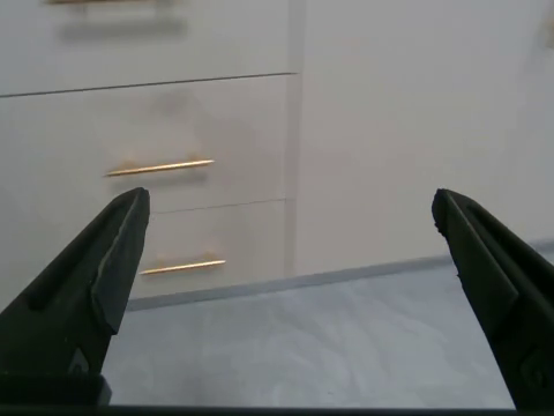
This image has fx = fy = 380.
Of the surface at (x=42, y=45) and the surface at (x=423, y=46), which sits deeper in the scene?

The surface at (x=423, y=46)

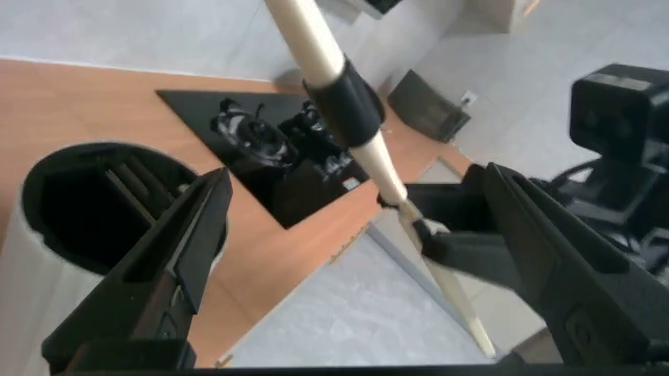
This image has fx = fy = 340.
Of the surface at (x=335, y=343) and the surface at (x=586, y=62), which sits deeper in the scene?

The surface at (x=586, y=62)

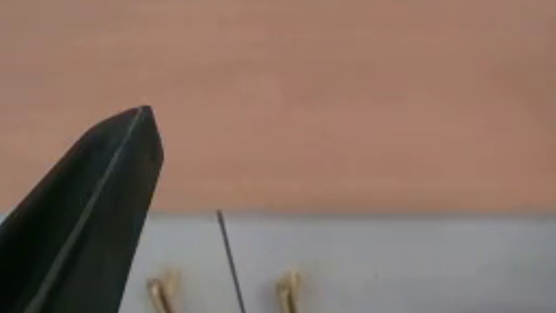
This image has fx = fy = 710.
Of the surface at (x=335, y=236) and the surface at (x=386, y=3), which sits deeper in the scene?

The surface at (x=386, y=3)

